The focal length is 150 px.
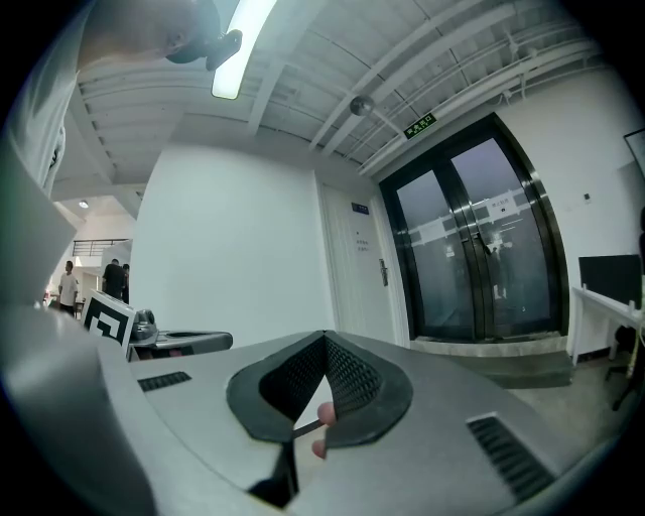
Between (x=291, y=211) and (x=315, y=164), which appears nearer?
(x=291, y=211)

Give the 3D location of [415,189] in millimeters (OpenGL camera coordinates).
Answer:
(1282, 940, -1827)

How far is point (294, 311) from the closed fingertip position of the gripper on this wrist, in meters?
1.037

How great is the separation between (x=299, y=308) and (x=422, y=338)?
180.4cm

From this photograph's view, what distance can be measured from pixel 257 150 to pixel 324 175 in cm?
73.7

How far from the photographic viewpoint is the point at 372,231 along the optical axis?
1847 millimetres

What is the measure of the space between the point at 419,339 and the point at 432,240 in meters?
1.338

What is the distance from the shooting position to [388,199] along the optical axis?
212.9cm

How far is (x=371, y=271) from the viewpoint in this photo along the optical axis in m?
1.676

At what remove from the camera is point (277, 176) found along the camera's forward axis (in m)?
1.231

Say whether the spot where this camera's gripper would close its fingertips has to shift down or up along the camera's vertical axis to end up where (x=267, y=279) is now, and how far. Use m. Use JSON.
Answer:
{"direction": "down", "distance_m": 0.103}

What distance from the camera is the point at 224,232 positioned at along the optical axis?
2.971 ft

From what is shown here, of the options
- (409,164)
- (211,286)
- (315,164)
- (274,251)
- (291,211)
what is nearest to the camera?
(211,286)

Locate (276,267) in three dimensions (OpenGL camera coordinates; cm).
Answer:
(-34.0, -7.5, -106.2)

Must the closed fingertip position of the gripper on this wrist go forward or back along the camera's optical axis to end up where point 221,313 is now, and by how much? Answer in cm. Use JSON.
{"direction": "forward", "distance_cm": 68.5}

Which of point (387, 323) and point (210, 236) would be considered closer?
point (210, 236)

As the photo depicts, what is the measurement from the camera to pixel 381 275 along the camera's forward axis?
1.770m

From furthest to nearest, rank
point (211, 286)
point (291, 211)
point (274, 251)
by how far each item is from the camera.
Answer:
point (291, 211) → point (274, 251) → point (211, 286)

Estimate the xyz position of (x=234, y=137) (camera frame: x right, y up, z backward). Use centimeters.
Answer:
(-82.7, 110.6, -106.3)

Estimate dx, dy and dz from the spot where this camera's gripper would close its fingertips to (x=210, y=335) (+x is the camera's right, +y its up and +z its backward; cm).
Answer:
(-15.3, -5.7, -6.4)

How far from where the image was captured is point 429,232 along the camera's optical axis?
5.608 ft

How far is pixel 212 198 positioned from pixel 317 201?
90.0 cm

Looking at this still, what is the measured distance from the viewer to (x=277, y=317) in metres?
0.981

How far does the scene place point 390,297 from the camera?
177.4 cm

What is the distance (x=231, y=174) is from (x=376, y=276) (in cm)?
175.4

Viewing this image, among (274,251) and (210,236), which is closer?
(210,236)

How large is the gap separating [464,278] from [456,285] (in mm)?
128
